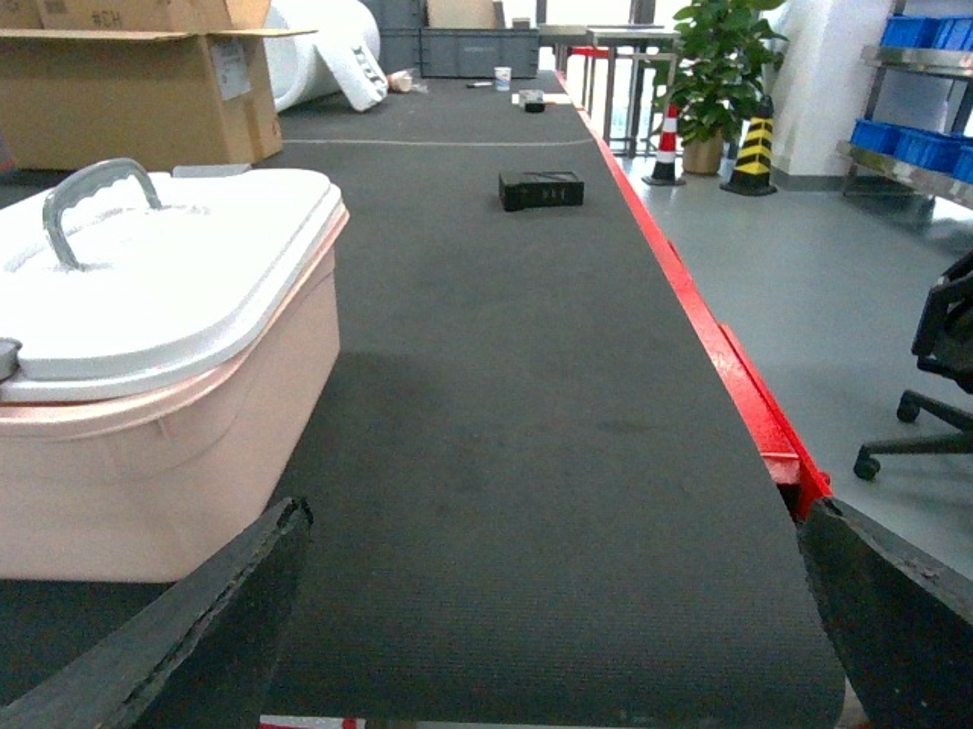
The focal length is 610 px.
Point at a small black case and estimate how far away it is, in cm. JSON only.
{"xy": [543, 192], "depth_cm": 100.4}
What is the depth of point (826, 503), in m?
0.092
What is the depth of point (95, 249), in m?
0.362
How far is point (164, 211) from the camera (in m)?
0.428
